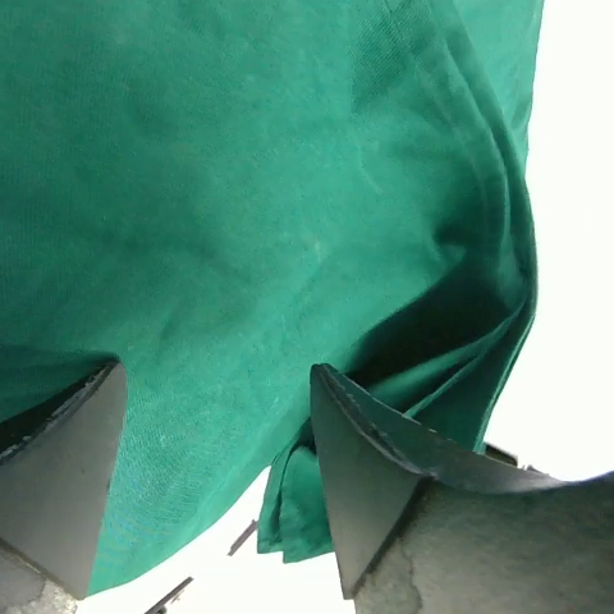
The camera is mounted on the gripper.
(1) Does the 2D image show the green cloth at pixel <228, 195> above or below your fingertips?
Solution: Above.
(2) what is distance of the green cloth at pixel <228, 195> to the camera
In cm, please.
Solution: 13cm.
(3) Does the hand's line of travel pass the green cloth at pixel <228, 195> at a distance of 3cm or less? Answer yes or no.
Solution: No.
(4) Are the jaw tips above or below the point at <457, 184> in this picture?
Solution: Below.
